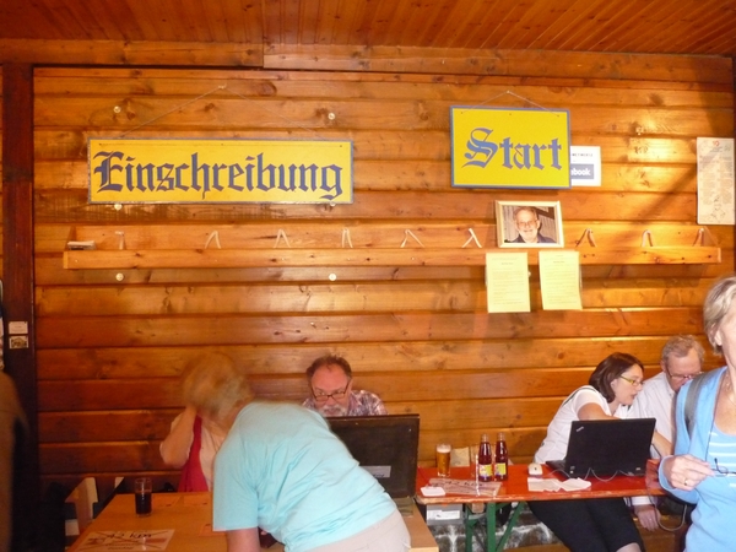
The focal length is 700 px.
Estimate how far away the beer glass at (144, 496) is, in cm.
260.9
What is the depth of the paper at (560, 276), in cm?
353.2
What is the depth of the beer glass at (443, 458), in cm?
309.3
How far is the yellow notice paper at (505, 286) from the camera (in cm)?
350.3
